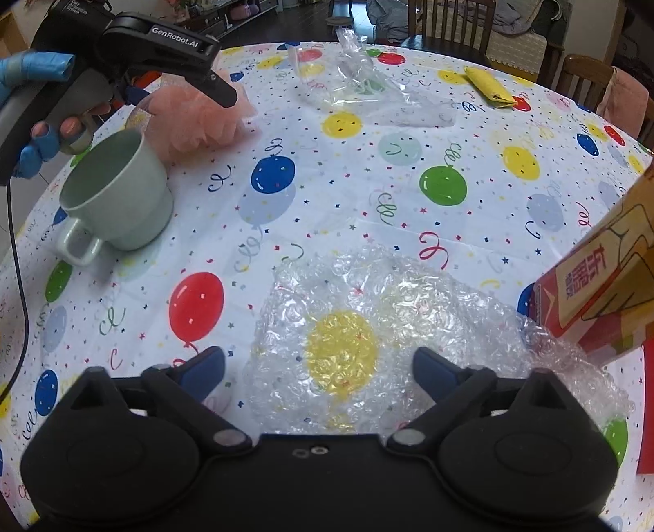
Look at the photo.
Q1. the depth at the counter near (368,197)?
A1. About 22.0 centimeters from the camera.

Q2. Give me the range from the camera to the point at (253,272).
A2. It's roughly 19.9 centimeters from the lens.

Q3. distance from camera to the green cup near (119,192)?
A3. It's roughly 16.5 centimeters from the lens.

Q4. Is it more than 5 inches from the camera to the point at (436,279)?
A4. Yes.

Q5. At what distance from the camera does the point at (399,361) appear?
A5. 16.2 centimeters or so.

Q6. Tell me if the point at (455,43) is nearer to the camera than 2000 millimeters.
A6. Yes.

